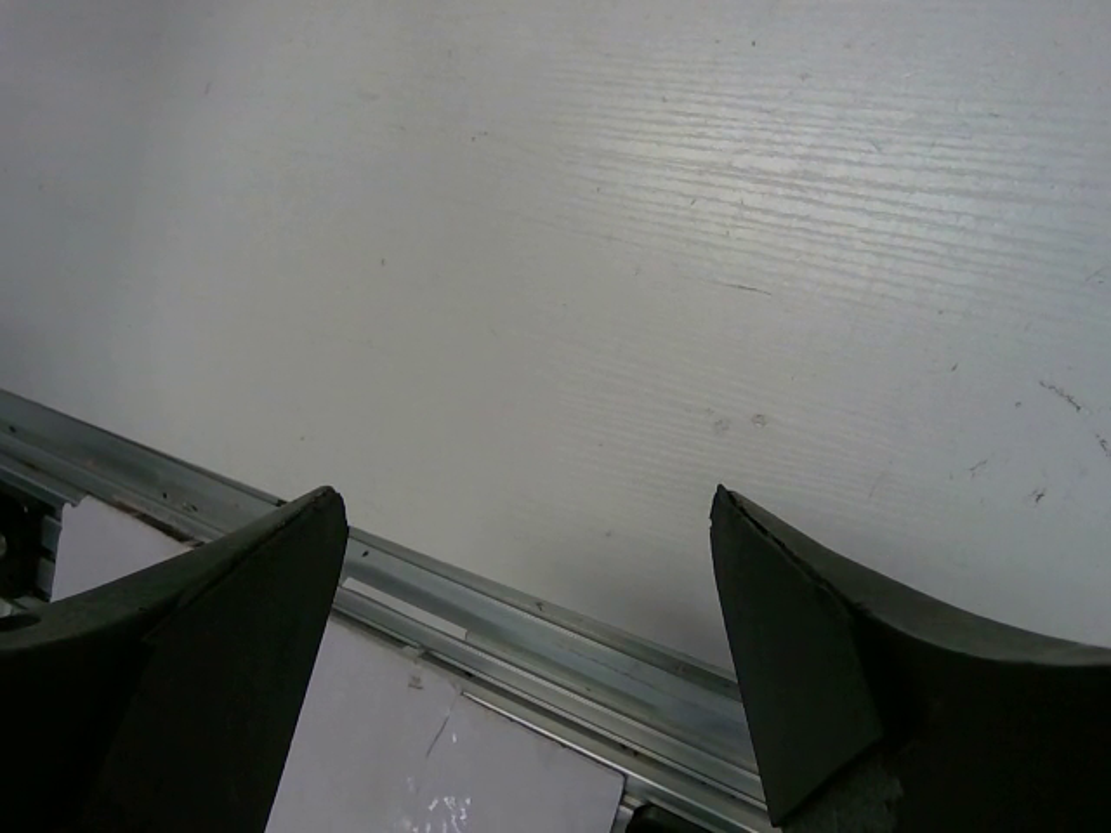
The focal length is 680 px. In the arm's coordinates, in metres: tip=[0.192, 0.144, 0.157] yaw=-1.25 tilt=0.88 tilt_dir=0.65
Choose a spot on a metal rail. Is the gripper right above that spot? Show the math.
Metal rail: at (519, 634)
Where the gripper would land: (671, 445)
Gap right in the image ≈ -0.072 m
Gap up in the image ≈ -0.093 m
Image right, in the arm's axes = (cos(yaw), sin(yaw)) = (cos(-1.25), sin(-1.25)) = (0.315, -0.949)
Image up, in the arm's axes = (-sin(yaw), cos(yaw)) = (0.949, 0.315)
Move = gap right * image right + gap up * image up = -0.072 * (0.315, -0.949) + (-0.093) * (0.949, 0.315) = (-0.111, 0.039) m
Goal = tip + move = (0.192, 0.144) + (-0.111, 0.039) = (0.081, 0.183) m
Distance to move = sqrt((-0.111)^2 + 0.039^2) = 0.118 m
Lined up (within 0.02 m)? 0.118 >= 0.02, so no
